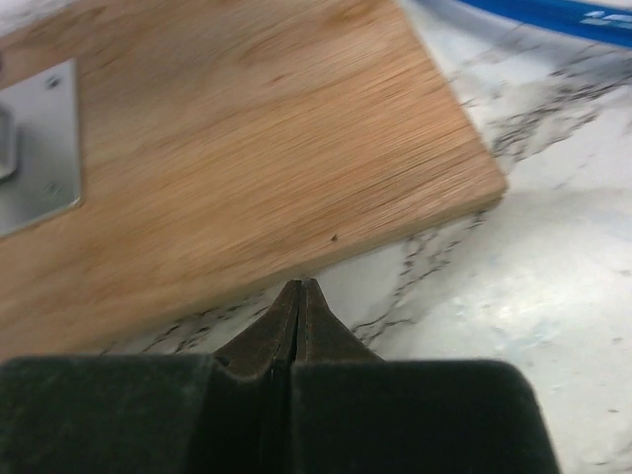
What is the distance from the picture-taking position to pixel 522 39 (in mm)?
175

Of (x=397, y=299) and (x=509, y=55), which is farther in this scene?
(x=509, y=55)

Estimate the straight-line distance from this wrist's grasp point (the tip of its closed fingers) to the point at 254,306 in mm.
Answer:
23

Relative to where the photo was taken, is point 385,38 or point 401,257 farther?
point 385,38

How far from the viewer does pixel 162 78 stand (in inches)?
8.33

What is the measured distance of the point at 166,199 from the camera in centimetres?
18.2

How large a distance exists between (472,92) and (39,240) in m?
0.22

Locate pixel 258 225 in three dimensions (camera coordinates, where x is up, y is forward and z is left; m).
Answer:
(0.006, 0.167, 0.026)

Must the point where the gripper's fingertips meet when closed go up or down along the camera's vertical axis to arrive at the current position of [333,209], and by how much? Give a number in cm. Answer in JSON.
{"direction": "up", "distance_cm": 3.2}

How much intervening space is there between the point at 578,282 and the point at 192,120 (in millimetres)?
183

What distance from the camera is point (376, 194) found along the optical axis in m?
0.16

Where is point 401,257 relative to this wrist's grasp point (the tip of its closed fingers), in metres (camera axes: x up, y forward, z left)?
(0.013, 0.002, -0.038)

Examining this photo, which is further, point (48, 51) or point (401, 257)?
point (48, 51)

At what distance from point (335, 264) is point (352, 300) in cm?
1.8

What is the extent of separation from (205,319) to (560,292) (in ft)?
0.44

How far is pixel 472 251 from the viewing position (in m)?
0.15

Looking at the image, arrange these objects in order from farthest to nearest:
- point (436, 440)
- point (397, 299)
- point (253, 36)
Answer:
1. point (253, 36)
2. point (397, 299)
3. point (436, 440)

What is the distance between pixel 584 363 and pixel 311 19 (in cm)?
19.9

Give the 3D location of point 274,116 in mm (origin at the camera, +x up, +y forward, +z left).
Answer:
(59, 187, 22)

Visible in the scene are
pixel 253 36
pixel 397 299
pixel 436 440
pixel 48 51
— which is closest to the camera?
pixel 436 440

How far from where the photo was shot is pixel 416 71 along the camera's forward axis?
0.585ft

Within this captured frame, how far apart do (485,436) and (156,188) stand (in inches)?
7.26

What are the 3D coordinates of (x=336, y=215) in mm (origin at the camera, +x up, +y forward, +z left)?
(10, 161, -7)

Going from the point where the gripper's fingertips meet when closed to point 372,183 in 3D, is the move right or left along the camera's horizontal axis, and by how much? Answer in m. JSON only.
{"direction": "right", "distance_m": 0.029}

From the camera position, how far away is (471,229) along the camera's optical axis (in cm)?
14.9

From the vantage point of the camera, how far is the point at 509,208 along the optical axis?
0.15 meters

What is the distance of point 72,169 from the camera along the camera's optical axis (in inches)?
7.86
